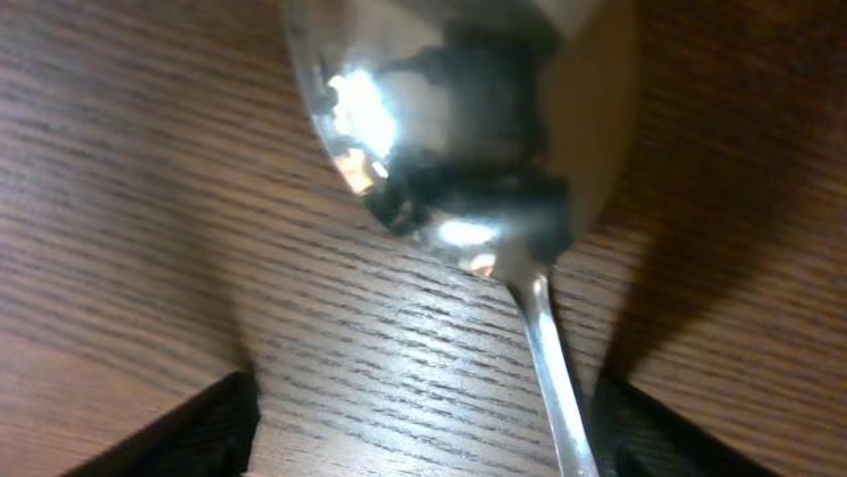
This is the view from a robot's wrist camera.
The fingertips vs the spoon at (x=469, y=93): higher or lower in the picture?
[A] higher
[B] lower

B

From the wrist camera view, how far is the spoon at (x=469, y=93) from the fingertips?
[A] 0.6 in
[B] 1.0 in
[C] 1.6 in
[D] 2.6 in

D

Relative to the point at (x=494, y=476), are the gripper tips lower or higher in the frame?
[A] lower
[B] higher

B

